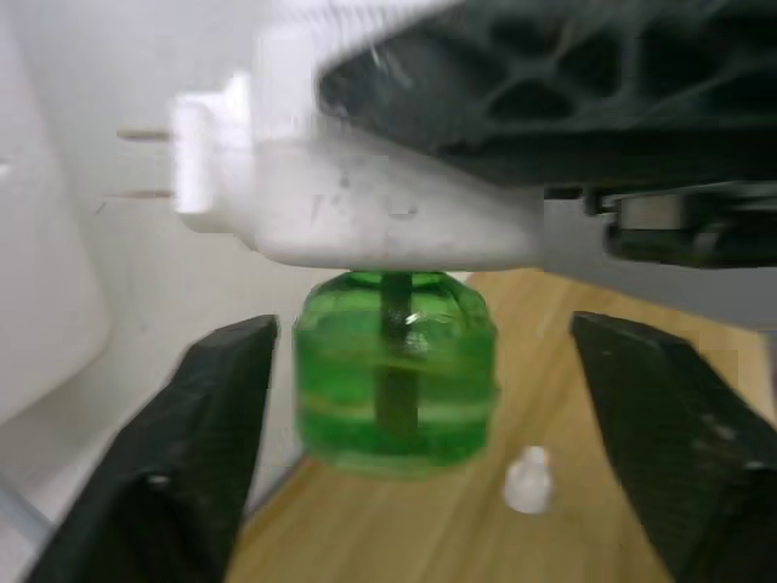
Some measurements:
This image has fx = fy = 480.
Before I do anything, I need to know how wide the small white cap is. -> Roughly 3.0 cm
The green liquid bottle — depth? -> Roughly 8.2 cm
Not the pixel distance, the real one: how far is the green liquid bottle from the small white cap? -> Roughly 27.0 cm
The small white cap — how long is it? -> Roughly 4.3 cm
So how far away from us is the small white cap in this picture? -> Roughly 31.2 cm
